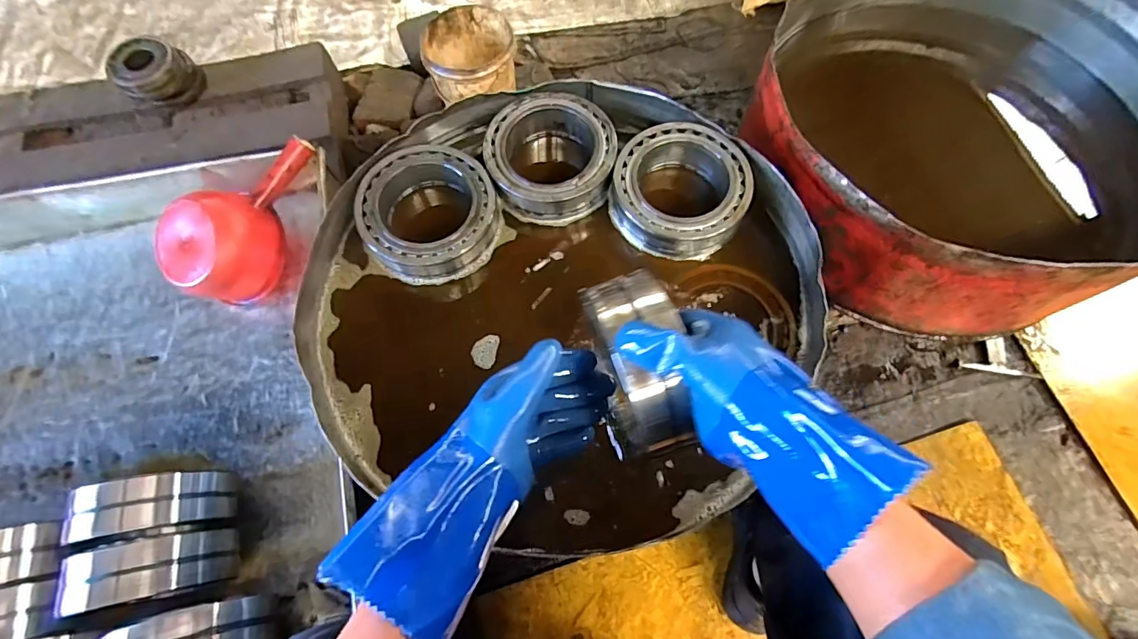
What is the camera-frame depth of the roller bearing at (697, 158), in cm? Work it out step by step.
Edge pixels: (608, 194), (754, 194)
Real size across the view ≈ 18.1 cm
Apparent size = 754 − 608 = 146 px
Focal length ≈ 480 px
Depth = focal length × real size ÷ apparent size = 480 × 18.1 ÷ 146 = 59.5 cm
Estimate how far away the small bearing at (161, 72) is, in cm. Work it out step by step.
Edge pixels: (106, 74), (204, 74)
Real size across the view ≈ 17.5 cm
Apparent size = 204 − 106 = 98 px
Depth = focal length × real size ÷ apparent size = 480 × 17.5 ÷ 98 = 85.7 cm
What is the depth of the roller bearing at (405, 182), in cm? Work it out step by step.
Edge pixels: (353, 212), (501, 212)
Real size across the view ≈ 17.8 cm
Apparent size = 501 − 353 = 148 px
Depth = focal length × real size ÷ apparent size = 480 × 17.8 ÷ 148 = 57.7 cm
